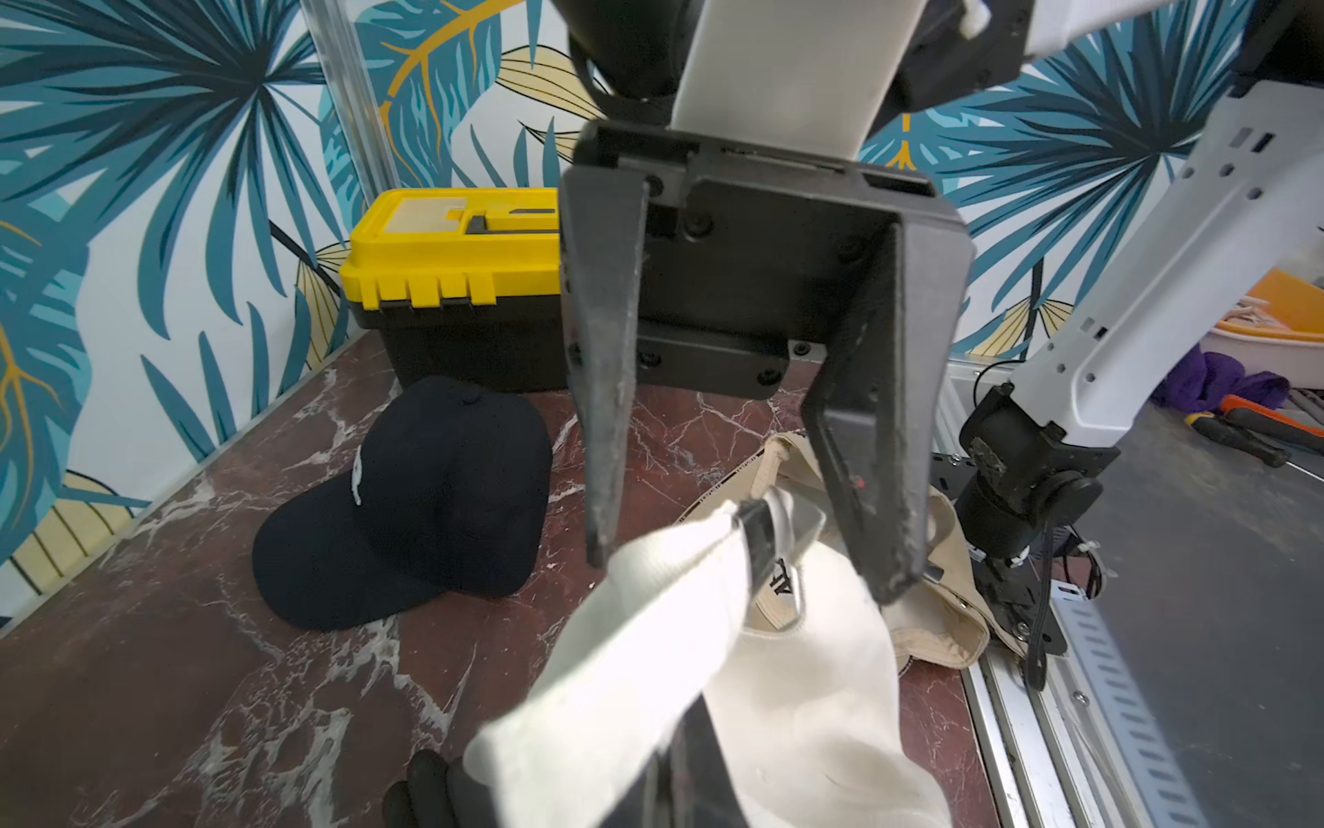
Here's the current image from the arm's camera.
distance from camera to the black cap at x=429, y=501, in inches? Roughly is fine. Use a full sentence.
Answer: The estimated depth of the black cap at x=429, y=501 from the camera is 13in.
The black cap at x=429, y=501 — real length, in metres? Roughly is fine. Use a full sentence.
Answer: At full length, the black cap at x=429, y=501 measures close to 0.25m.
